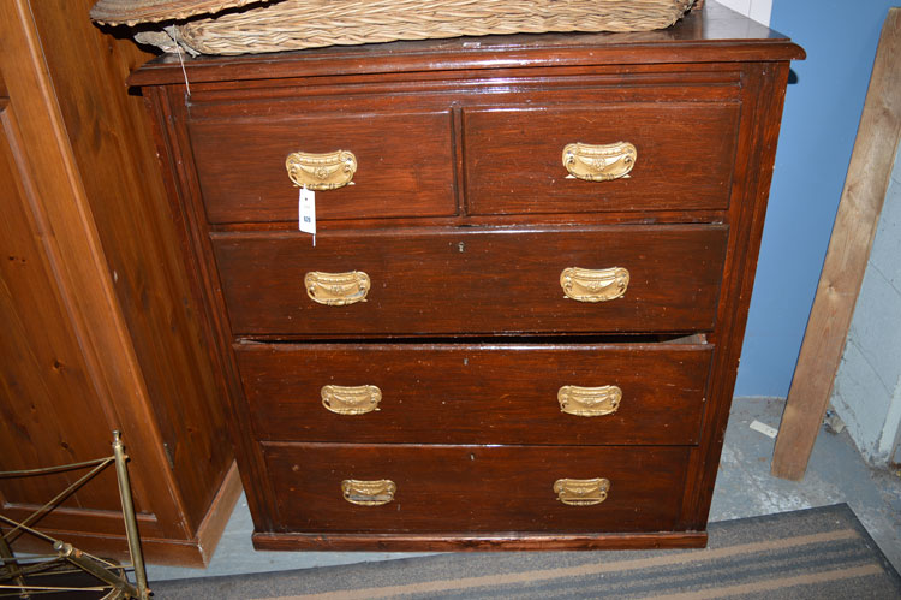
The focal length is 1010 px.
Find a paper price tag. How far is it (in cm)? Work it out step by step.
Location: (306, 213)
Edge pixels: (305, 186), (314, 245)
Span in the image = √((314 - 305)² + (245 - 186)²) = 60 px
Real span ≈ 10.6 cm
Depth = focal length · real span / span in the image = 1010 · 10.6 / 60 = 178.4 cm
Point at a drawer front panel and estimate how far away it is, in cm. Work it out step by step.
Location: (470, 279)
Edge pixels: (225, 286), (718, 275)
Span in the image = √((718 - 225)² + (286 - 275)²) = 493 px
Real span ≈ 91.0 cm
Depth = focal length · real span / span in the image = 1010 · 91.0 / 493 = 186.4 cm
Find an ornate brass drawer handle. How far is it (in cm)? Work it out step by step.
Location: (600, 161)
Edge pixels: (564, 162), (637, 158)
Span in the image = √((637 - 564)² + (162 - 158)²) = 73 px
Real span ≈ 12.5 cm
Depth = focal length · real span / span in the image = 1010 · 12.5 / 73 = 172.9 cm
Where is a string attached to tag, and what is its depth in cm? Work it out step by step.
Location: (180, 58)
Edge pixels: (171, 25), (190, 96)
Span in the image = √((190 - 171)² + (96 - 25)²) = 73 px
Real span ≈ 12.6 cm
Depth = focal length · real span / span in the image = 1010 · 12.6 / 73 = 174.3 cm
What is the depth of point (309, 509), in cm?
219.1
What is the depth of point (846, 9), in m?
2.113
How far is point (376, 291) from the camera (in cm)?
187.7
